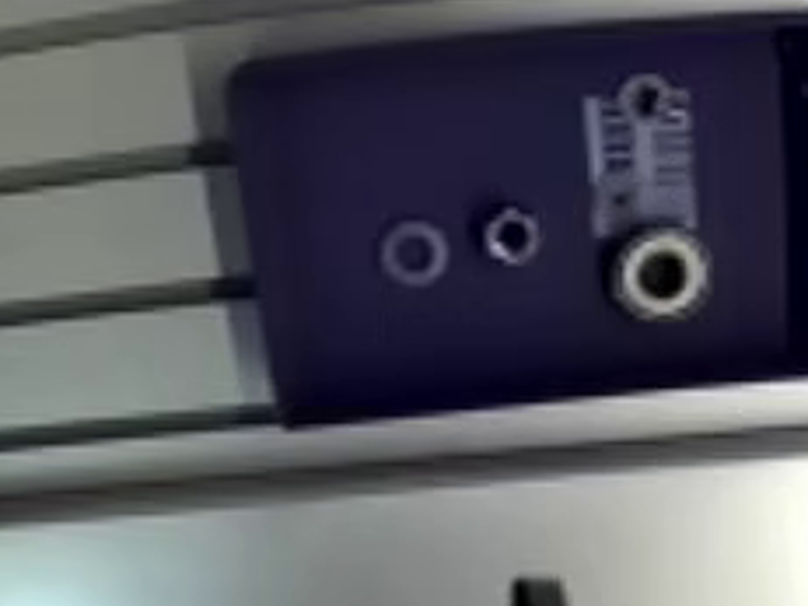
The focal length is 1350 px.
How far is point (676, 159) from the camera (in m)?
0.449
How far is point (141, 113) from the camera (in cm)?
44.9
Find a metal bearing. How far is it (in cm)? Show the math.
Location: (666, 260)
Endpoints: (613, 274), (708, 274)
Apparent size = 708 - 613 = 95 px
True size: about 3.4 cm
Distance from the camera = focal length * true size / apparent size = 1350 * 3.4 / 95 = 48.3 cm
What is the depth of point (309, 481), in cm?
50.4
